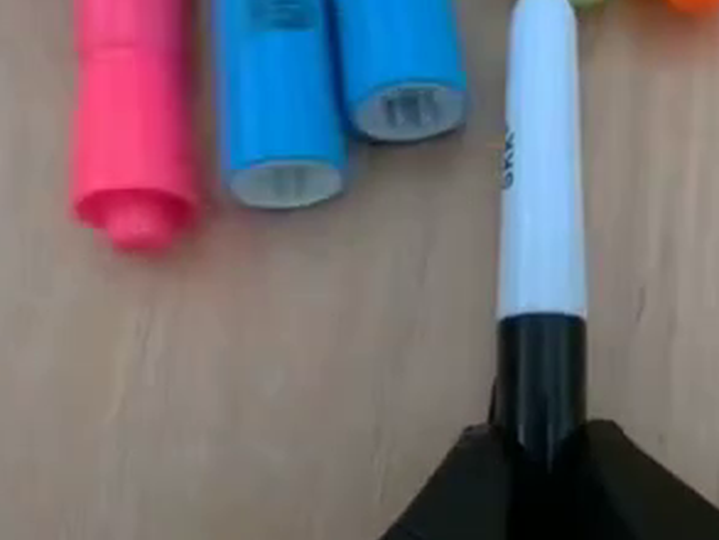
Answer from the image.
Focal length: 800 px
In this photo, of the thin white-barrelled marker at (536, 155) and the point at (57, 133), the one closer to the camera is the thin white-barrelled marker at (536, 155).
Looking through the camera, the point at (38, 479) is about 98 millimeters away.
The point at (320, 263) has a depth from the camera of 100 millimeters.
